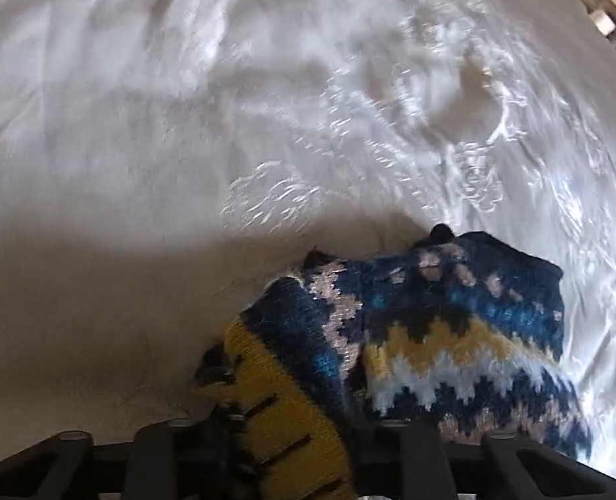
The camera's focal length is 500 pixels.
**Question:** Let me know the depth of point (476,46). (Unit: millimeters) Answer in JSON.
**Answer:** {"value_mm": 448}

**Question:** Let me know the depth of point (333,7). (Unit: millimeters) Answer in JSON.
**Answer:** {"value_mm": 304}

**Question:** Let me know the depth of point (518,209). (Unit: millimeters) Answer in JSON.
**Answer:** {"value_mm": 321}

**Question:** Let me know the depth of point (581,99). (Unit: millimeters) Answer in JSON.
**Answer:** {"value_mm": 656}

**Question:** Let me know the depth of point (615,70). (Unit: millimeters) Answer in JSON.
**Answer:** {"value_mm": 1003}

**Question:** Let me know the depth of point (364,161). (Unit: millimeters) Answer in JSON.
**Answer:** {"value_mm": 236}

